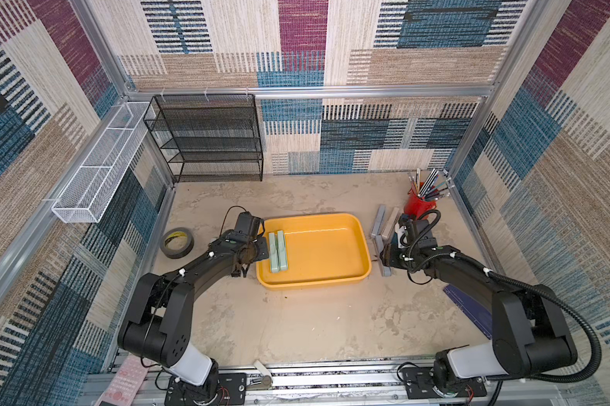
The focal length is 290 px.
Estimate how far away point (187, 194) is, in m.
1.19
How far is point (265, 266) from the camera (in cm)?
95.2
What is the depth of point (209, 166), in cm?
122.2
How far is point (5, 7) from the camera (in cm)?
56.9
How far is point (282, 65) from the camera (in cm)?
90.6
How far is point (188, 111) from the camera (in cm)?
102.6
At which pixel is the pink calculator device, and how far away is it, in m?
(117, 398), 0.730 m
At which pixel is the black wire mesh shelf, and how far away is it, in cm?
(199, 137), 111.0 cm
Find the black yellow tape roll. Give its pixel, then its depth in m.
(176, 244), 1.031 m
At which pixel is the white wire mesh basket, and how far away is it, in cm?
(87, 195), 72.1 cm
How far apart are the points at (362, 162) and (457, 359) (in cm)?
78.7
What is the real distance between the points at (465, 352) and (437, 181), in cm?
58.8
